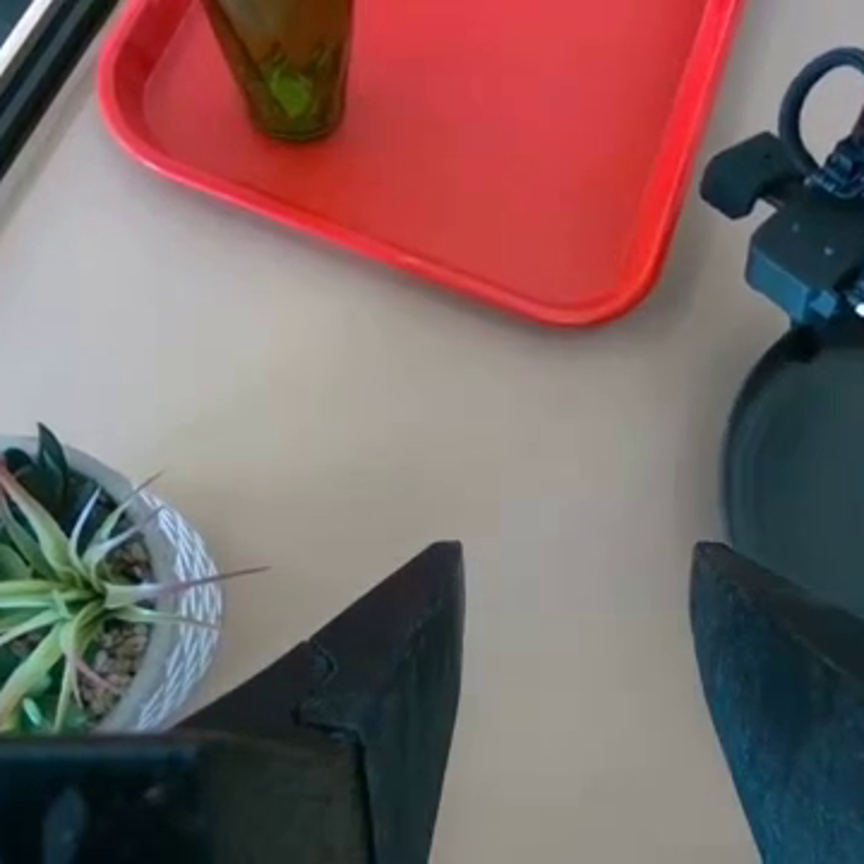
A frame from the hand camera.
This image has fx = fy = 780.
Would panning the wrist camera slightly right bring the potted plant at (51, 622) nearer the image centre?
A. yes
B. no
B
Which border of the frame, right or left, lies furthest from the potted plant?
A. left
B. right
B
